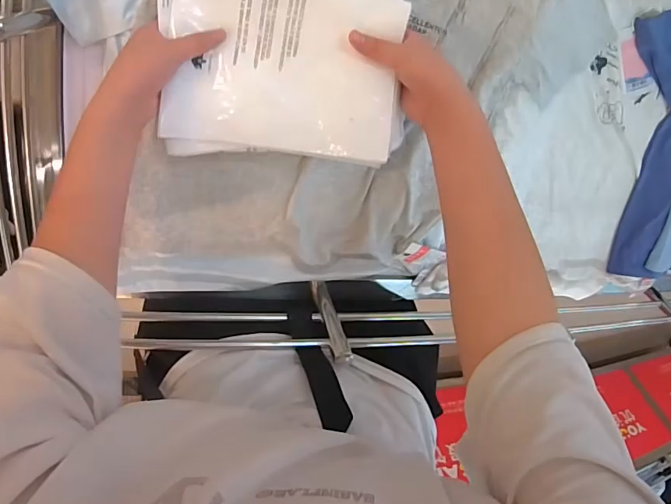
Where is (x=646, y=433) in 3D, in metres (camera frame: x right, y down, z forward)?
(1.411, 0.801, 1.705)

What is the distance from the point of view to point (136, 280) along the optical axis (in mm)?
610

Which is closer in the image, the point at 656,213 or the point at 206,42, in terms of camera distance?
the point at 206,42

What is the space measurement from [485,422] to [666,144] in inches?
24.97

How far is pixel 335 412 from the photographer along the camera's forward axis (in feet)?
1.528

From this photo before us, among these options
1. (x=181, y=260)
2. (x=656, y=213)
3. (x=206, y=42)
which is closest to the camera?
(x=206, y=42)

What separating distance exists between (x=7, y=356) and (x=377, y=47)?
0.408m

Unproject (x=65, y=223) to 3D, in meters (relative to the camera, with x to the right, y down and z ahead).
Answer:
(-0.209, -0.023, 0.330)

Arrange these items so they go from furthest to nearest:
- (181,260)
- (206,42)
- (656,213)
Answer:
(656,213), (181,260), (206,42)

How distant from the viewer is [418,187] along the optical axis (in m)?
0.591

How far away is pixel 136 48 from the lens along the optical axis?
0.378 meters

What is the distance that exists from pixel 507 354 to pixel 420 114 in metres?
0.240

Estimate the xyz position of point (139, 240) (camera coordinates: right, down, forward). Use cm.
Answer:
(-24.3, -1.5, 56.2)

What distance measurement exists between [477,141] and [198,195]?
0.332 m

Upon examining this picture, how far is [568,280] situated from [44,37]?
873 mm

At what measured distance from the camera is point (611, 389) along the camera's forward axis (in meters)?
1.906

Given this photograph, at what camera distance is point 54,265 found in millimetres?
306

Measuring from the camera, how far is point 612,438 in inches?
10.96

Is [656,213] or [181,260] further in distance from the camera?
[656,213]

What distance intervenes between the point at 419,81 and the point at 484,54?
0.138 metres

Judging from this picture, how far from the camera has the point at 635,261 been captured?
0.763m

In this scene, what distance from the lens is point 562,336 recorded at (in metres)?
0.358
